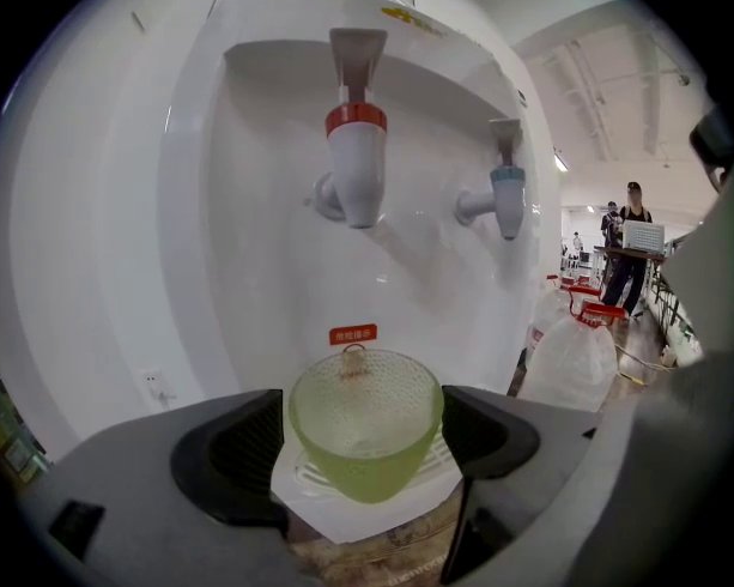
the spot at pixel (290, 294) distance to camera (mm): 112
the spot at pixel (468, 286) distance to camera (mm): 165
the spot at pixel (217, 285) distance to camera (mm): 91
